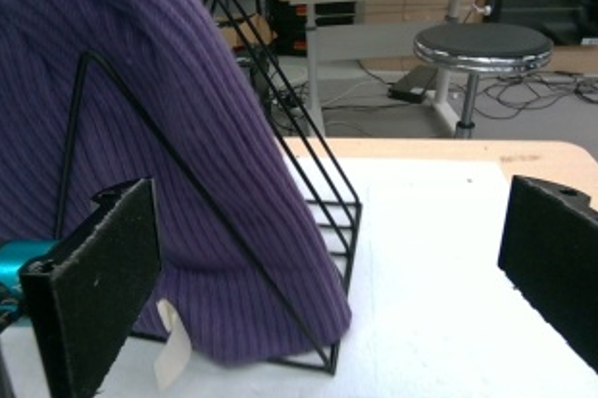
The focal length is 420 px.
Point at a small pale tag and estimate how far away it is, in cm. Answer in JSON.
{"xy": [170, 350], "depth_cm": 22.5}
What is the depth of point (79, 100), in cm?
18.2
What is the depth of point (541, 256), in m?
0.09
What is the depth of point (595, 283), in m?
0.07
